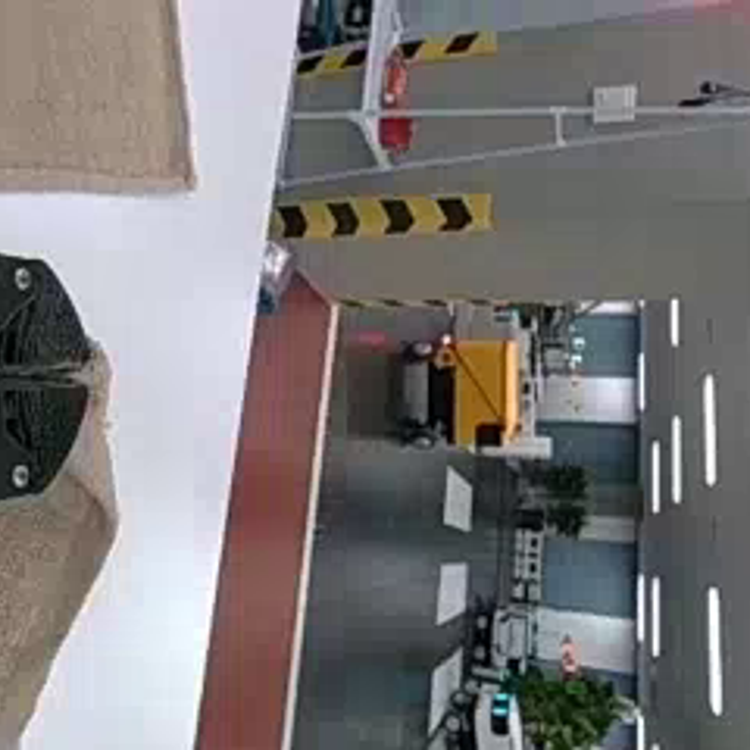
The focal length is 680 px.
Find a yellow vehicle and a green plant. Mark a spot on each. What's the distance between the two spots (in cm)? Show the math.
Yellow vehicle: at (460, 373), depth ~ 463.9 cm
Green plant: at (570, 707), depth ~ 802.2 cm
Gap in the image plane ~ 447.9 cm
Depth gap = 802.2 - 463.9 = 338.3 cm
Distance = sqrt(gap in the image plane**2 + depth gap**2) = sqrt(447.9**2 + 338.3**2) = 561.3 cm
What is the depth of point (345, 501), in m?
3.571
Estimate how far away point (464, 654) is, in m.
7.898
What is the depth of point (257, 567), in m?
2.578
